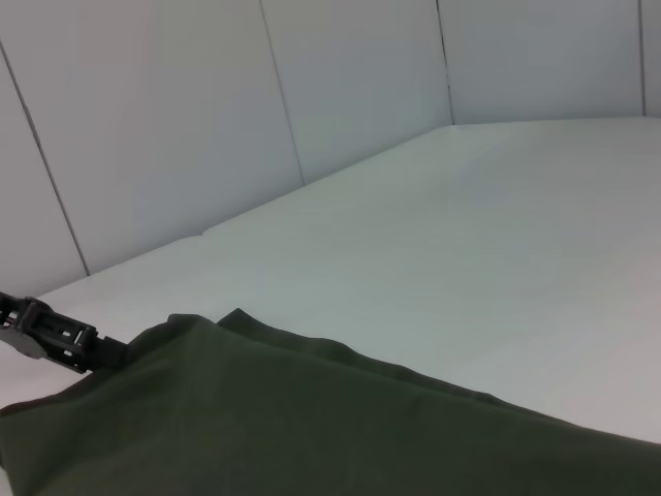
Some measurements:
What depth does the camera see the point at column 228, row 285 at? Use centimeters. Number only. 69.8
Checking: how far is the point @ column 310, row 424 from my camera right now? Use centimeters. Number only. 41.2
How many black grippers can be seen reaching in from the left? There is one black gripper reaching in from the left.
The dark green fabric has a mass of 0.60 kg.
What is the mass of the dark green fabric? The dark green fabric has a mass of 0.60 kg.
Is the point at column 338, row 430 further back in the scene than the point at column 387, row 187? No.
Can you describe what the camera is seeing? A dark green piece of fabric lies across the bottom of the view on a plain white surface, with a black gripper reaching in from the left and touching or nearly touching it. Behind the surface are pale grey panels separated by thin dark seams.
